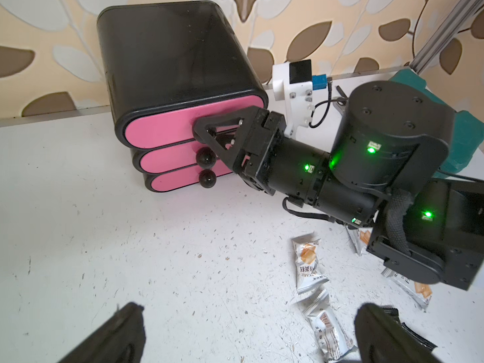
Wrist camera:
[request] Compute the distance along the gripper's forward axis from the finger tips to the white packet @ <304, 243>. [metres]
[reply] 0.235
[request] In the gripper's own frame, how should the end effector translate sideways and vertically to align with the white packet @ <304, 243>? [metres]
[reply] right 0.090; down 0.163
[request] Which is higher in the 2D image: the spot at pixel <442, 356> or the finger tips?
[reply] the finger tips
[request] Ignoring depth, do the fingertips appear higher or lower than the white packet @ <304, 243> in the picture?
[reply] lower
